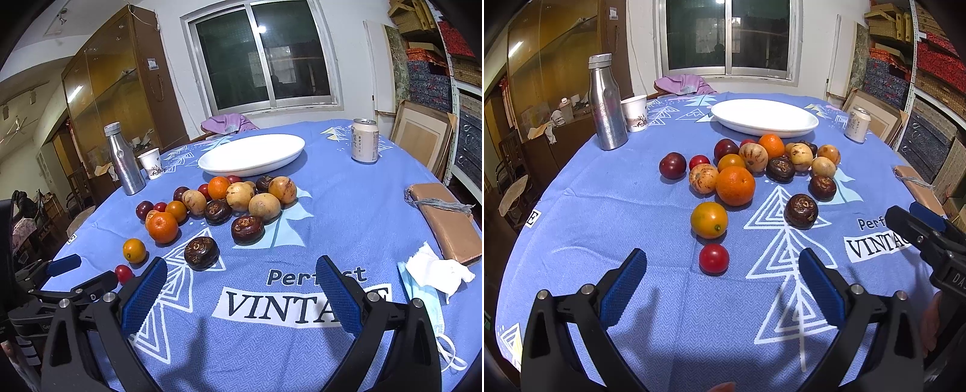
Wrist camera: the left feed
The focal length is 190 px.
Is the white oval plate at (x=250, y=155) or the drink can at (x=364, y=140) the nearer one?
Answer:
The drink can
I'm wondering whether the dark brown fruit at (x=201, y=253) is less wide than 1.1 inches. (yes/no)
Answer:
No
